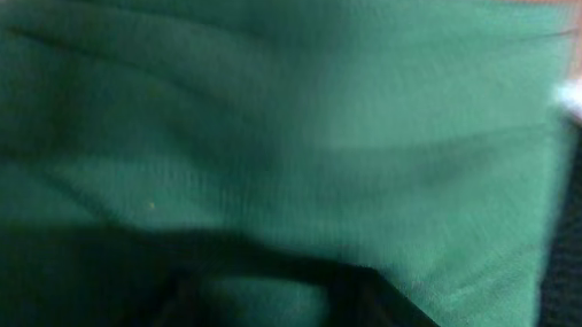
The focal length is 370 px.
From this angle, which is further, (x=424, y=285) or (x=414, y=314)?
(x=424, y=285)

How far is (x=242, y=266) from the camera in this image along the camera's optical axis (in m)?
0.098

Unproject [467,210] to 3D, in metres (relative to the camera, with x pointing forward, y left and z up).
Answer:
(0.117, -0.054, -0.014)

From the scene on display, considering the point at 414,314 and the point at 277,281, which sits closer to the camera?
the point at 414,314

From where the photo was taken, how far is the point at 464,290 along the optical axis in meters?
0.106

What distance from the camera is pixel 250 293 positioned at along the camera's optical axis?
9.5cm

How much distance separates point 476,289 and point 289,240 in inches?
2.13

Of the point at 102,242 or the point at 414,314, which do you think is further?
the point at 102,242

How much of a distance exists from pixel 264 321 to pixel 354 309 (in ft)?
0.076

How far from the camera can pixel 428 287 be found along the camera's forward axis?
0.343 feet

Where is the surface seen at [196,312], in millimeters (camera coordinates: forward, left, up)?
(94, 24, -38)

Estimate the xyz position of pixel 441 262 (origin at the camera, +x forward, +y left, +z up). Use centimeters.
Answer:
(10.8, -4.2, -2.8)

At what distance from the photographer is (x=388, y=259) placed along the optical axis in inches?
4.16

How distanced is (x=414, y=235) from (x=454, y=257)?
0.012 metres

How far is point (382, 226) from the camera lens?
0.109m

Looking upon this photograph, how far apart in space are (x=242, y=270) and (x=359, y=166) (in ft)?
0.155

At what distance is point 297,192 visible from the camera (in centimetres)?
11.0

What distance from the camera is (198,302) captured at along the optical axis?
0.302 ft

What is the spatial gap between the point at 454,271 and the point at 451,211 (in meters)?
0.018

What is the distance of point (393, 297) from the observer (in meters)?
0.077

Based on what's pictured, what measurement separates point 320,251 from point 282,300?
0.016 m
